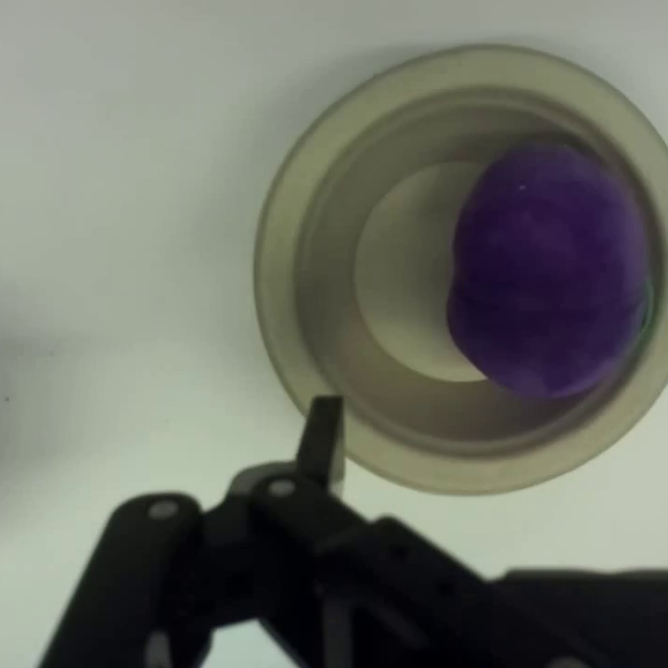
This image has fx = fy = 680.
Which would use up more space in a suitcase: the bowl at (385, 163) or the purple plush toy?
the bowl

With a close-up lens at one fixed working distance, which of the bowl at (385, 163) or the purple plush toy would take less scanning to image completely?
the purple plush toy

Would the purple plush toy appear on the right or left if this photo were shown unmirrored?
right

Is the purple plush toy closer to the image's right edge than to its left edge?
yes

